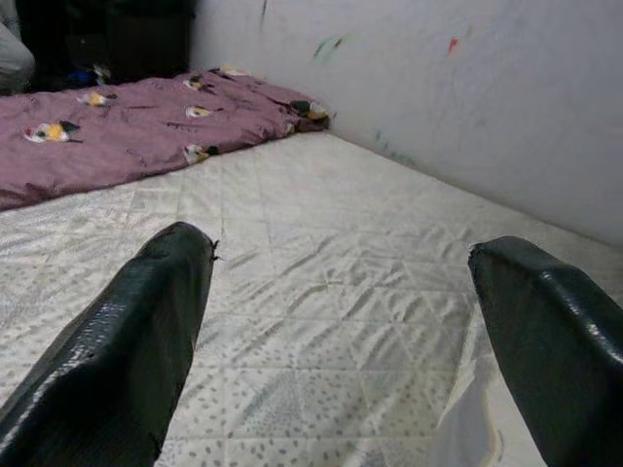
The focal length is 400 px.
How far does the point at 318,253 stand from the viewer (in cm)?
80.4

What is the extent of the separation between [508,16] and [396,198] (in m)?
0.557

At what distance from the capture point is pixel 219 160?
1093 millimetres

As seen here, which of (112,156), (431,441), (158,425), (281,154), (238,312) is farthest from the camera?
(281,154)

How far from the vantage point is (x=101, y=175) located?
874 mm

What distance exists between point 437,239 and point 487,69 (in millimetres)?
540

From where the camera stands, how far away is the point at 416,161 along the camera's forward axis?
1.314m

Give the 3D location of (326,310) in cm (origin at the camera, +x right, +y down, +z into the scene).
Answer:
(2.7, 13.3, 66.9)

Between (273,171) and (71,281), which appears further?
(273,171)

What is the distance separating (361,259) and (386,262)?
0.054m

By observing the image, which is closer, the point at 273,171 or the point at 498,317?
the point at 498,317

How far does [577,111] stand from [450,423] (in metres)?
0.930

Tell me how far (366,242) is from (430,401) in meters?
0.381

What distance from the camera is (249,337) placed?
1.939ft

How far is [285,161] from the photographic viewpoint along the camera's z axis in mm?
1169

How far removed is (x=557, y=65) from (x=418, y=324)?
0.801 meters

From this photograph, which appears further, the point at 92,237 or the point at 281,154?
the point at 281,154

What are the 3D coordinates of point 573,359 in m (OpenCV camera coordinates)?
(0.044, 0.021, 0.066)

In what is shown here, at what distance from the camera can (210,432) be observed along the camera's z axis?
0.463 metres

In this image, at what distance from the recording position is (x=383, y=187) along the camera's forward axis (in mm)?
1139

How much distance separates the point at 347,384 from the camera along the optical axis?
1.824 ft

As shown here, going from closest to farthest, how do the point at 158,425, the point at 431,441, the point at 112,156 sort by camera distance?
the point at 158,425, the point at 431,441, the point at 112,156

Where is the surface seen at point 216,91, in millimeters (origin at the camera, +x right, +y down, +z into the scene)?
(-344, -514, 1465)
